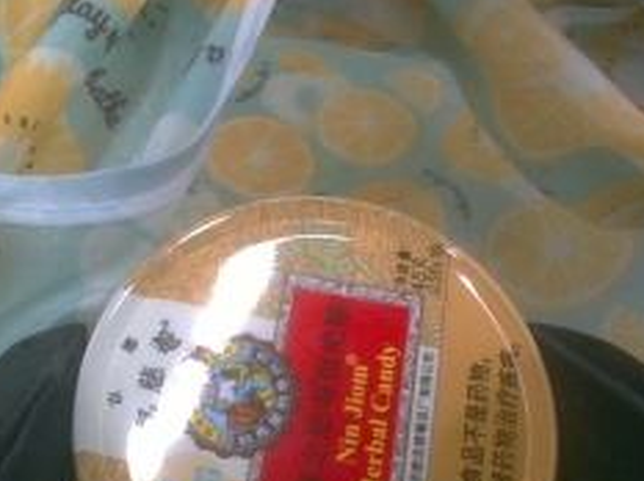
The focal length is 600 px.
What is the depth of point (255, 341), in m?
0.080
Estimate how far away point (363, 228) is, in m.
0.085
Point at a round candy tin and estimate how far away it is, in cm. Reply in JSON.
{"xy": [316, 418], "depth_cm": 7.6}
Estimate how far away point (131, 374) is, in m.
0.078
